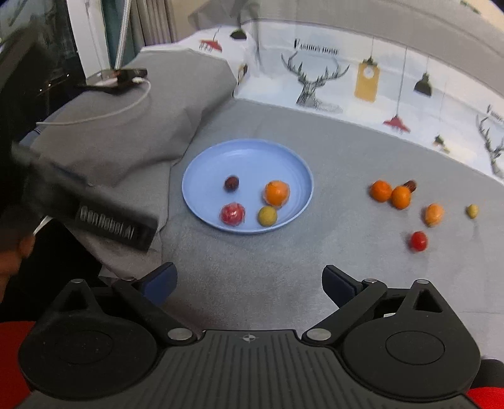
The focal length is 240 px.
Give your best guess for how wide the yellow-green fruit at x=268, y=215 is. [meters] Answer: 0.026 m
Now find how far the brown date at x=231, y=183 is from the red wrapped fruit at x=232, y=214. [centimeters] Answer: 5.9 cm
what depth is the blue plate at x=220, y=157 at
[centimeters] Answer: 39.8 cm
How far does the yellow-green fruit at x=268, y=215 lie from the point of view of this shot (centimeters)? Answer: 30.8 cm
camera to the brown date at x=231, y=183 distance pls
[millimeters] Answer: 343 mm
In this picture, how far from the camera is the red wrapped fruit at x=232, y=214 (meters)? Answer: 0.304 m
